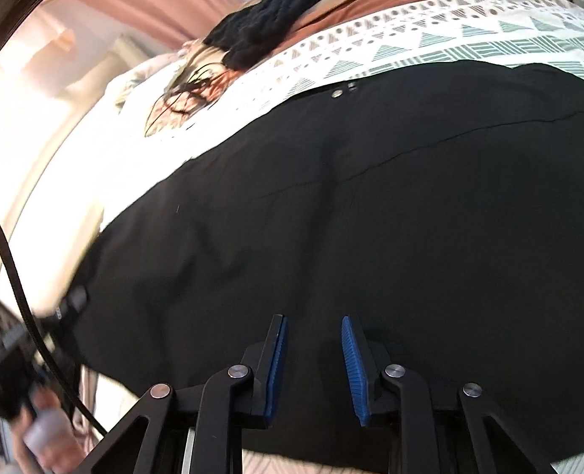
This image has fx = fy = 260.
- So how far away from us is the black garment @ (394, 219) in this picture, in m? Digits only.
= 0.172
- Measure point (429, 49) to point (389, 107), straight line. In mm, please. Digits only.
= 205
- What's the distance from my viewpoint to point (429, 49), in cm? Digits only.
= 28.3
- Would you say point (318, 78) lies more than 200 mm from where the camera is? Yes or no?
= yes
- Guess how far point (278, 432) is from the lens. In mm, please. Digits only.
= 137
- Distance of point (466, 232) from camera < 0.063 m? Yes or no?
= no
